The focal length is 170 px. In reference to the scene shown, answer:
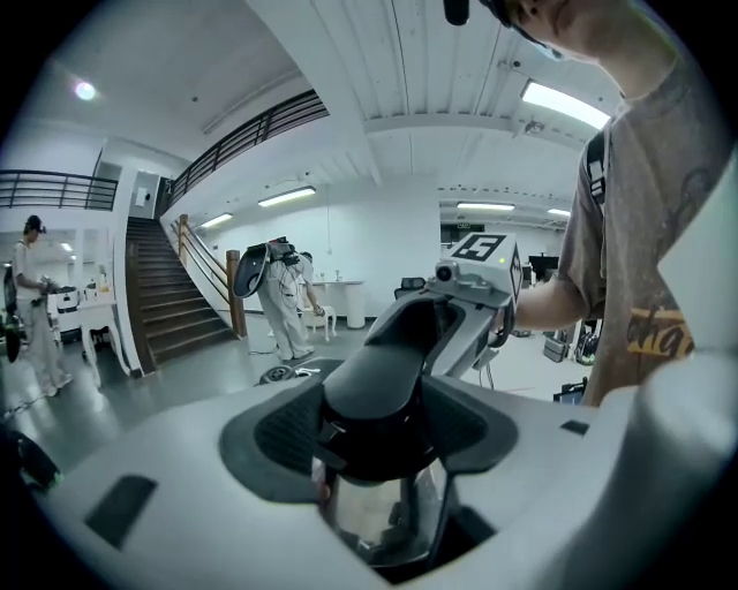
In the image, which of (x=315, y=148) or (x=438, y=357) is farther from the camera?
(x=315, y=148)

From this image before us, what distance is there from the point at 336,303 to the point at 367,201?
187.7 centimetres

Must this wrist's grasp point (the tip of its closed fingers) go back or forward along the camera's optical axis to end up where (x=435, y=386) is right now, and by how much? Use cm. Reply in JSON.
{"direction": "back", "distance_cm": 3.1}

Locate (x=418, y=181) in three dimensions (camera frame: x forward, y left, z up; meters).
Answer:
(2.610, -0.825, 1.915)

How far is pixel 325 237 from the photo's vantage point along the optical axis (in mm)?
3063

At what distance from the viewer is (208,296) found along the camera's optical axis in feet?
9.233

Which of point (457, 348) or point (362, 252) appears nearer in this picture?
point (457, 348)

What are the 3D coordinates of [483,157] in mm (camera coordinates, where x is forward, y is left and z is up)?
(1895, -1690, 2020)

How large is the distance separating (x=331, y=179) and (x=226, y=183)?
186.1 centimetres

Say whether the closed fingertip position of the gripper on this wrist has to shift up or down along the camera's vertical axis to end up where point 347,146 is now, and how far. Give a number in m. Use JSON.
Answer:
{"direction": "up", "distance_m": 1.801}

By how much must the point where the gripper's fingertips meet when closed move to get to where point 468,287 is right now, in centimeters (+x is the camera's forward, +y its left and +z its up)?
(5.5, -9.4, 5.9)

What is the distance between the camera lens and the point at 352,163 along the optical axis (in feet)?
7.631

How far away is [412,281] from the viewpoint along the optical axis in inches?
90.85

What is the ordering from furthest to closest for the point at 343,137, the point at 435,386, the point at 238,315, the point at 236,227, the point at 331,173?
the point at 236,227 > the point at 331,173 > the point at 238,315 > the point at 343,137 > the point at 435,386

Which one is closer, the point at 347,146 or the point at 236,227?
the point at 347,146

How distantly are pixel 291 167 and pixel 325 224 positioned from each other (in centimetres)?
114.0

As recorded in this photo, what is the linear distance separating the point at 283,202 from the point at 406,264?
2.832 meters

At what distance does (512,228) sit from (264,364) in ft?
20.289

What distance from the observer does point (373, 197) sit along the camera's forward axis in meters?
2.799

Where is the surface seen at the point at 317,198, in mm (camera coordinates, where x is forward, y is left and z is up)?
(3004, 997, 1809)

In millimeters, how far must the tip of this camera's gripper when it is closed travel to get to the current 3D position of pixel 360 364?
16

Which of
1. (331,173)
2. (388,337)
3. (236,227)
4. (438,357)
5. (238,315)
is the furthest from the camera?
(236,227)

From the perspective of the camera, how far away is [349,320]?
2.702 m

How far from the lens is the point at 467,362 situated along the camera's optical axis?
11.7 cm

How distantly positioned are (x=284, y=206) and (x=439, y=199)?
10.558ft

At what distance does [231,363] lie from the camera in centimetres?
147.5

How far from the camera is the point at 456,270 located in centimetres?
17.7
